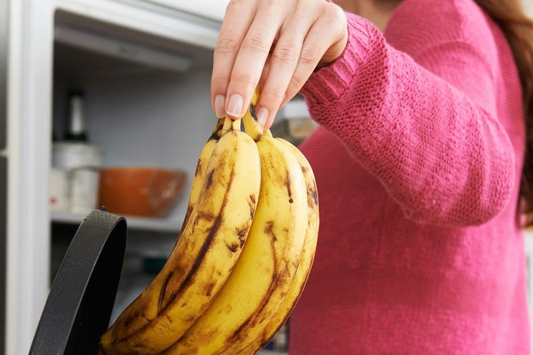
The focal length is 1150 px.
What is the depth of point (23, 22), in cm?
185.0
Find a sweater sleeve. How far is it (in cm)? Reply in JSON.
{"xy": [419, 123], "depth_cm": 100.3}
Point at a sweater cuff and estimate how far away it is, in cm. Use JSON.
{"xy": [342, 65], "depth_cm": 95.8}
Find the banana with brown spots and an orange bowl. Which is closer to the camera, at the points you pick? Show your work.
Banana with brown spots: at (251, 269), depth ≈ 81.9 cm
Orange bowl: at (139, 190), depth ≈ 231.0 cm
Depths: 81.9 < 231.0
Closer to the camera: banana with brown spots
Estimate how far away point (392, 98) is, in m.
0.98
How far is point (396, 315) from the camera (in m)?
1.21
